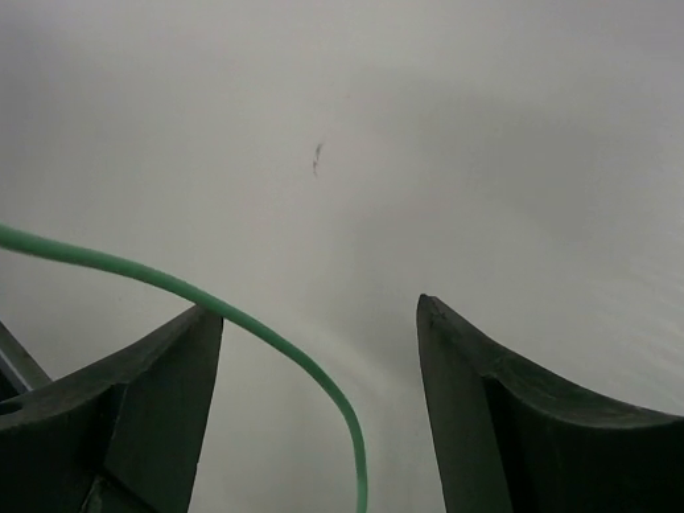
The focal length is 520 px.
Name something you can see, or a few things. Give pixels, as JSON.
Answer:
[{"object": "cable", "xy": [258, 333]}]

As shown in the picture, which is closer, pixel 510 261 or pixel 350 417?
pixel 510 261

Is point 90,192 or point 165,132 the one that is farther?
point 90,192

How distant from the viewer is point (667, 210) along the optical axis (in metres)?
0.159

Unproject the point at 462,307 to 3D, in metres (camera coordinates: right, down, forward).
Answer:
(0.043, 0.018, 0.189)

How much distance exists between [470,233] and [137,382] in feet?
0.437

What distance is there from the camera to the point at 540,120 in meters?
0.181

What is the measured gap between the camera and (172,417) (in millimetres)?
107

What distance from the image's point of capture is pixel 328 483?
0.689 ft

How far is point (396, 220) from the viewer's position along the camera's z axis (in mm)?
206

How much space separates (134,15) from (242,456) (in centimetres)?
26.1

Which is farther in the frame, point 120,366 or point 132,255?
point 132,255

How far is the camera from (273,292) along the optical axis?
233 mm

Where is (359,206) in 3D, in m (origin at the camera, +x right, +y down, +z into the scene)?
(0.007, -0.020, 0.215)

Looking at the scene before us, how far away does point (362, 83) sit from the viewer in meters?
0.221

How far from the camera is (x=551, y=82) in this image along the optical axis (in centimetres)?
18.1

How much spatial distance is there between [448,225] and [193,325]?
0.108 metres

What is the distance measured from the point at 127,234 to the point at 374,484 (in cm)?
18.8
